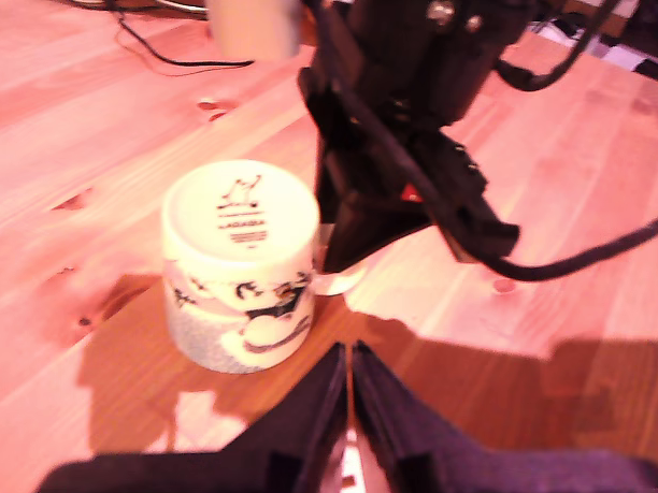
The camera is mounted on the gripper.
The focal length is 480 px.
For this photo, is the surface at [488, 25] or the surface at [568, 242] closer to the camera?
surface at [488, 25]
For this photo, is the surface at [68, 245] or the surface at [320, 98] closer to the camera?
surface at [320, 98]
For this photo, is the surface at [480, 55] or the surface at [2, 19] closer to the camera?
surface at [480, 55]
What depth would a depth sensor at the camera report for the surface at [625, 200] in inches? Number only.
15.8
